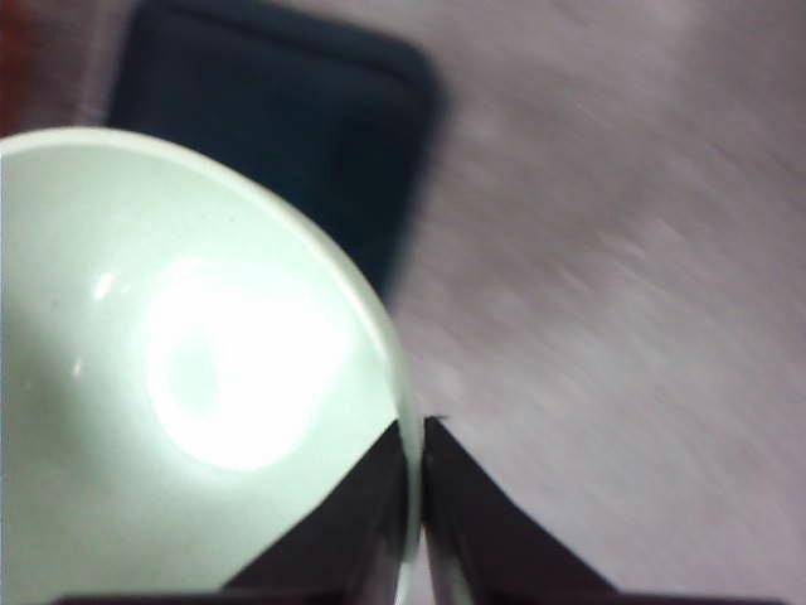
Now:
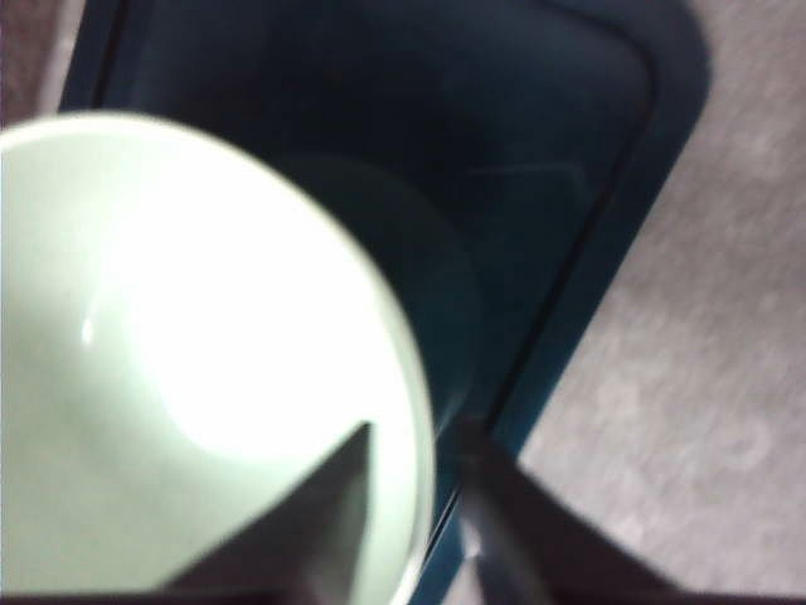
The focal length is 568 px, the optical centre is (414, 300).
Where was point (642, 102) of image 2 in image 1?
[428, 119]
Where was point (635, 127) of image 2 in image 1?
[426, 132]
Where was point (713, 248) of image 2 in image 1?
[478, 196]
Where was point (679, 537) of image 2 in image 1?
[485, 375]
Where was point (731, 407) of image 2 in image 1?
[501, 288]
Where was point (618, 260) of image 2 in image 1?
[427, 206]
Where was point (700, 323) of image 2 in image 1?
[478, 239]
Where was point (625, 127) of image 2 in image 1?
[421, 133]
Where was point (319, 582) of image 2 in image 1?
on the gripper
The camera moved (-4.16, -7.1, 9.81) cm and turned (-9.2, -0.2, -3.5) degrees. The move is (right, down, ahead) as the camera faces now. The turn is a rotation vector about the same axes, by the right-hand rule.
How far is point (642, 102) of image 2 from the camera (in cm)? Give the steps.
Same point in image 1: (428, 119)
Lens distortion: small
Corrected for the turn = (428, 119) rotated by (9.2, 0.2, 3.5) degrees = (446, 14)
Shift in x = 446 - 642 = -196 px
Pixels from centre = 446 - 414 = 32 px
Depth = (focal length * move right - pixels from centre * move ahead) / shift = (568 * (-4.16) - 32 * 9.81) / (-196) = (-2362.88 - 313.92) / (-196) = -2676.8 / (-196) = 13.7 cm
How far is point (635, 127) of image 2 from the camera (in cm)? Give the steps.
Same point in image 1: (426, 132)
Lens distortion: small
Corrected for the turn = (426, 132) rotated by (9.2, 0.2, 3.5) degrees = (443, 28)
Shift in x = 443 - 635 = -192 px
Pixels from centre = 443 - 414 = 29 px
Depth = (focal length * move right - pixels from centre * move ahead) / shift = (568 * (-4.16) - 29 * 9.81) / (-192) = (-2362.88 - 284.49) / (-192) = -2647.37 / (-192) = 13.8 cm
